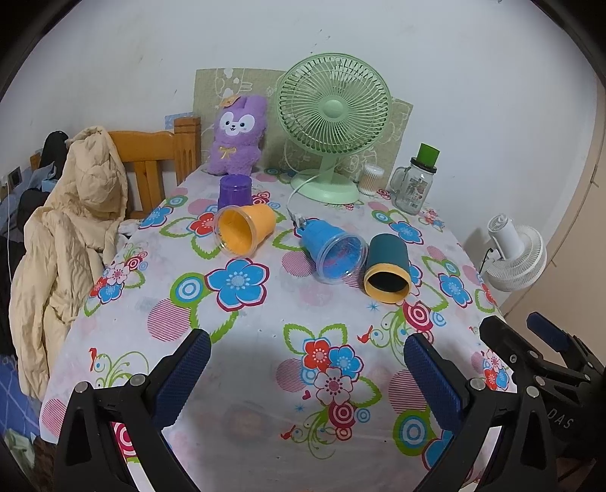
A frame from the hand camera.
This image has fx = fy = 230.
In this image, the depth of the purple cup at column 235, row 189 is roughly 0.34m.
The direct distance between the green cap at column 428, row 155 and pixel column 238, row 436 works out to 0.64m.
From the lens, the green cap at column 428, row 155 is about 0.47m away.
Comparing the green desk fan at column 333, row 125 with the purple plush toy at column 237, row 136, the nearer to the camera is the green desk fan.
